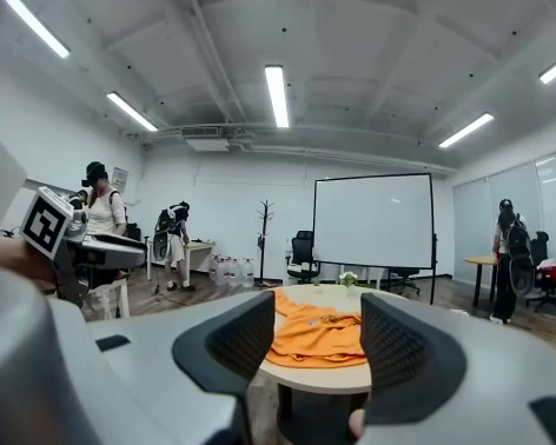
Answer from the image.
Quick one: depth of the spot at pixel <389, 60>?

1.62 meters.

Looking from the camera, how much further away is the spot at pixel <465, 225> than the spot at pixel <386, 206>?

1.07 meters.

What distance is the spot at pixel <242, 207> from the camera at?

3.90 meters.

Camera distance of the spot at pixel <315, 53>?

1.86 meters.

